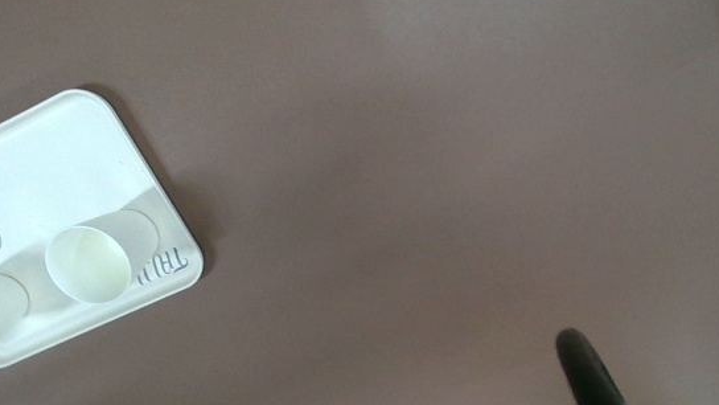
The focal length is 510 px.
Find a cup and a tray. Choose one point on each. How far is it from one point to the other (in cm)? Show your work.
Cup: pixel (91, 258), depth: about 49.9 cm
Tray: pixel (54, 158), depth: about 50.1 cm
Difference in the image plane: about 10.6 cm
Depth difference = 50.1 - 49.9 = 0.2 cm
Total distance = sqrt(difference in the image plane^2 + depth difference^2) = sqrt(10.6^2 + 0.2^2) = 10.6 cm
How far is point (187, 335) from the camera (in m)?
0.577
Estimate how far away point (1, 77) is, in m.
0.475
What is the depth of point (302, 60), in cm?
47.2
